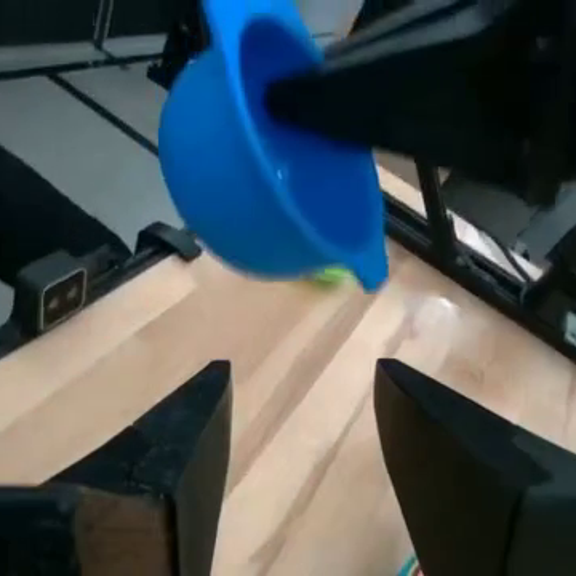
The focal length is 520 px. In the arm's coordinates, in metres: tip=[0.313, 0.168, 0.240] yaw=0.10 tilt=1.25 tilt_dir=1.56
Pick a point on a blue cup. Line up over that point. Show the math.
Blue cup: at (274, 189)
Spot straight below the gripper: below the picture
Gap right in the picture ≈ -0.015 m
Gap up in the picture ≈ 0.024 m
Picture right, in the arm's axes = (cos(yaw), sin(yaw)) = (cos(0.10), sin(0.10)) = (0.995, 0.100)
Picture up, in the arm's axes = (-sin(yaw), cos(yaw)) = (-0.100, 0.995)
Move = gap right × picture right + gap up × picture up = -0.015 × (0.995, 0.100) + 0.024 × (-0.100, 0.995) = (-0.017, 0.022) m
Goal = tip + move = (0.313, 0.168) + (-0.017, 0.022) = (0.296, 0.190) m
Length of the move = √((-0.017)² + 0.022²) = 0.028 m
Lined up before moving (within 0.02 m)? 0.028 ≥ 0.02, so no
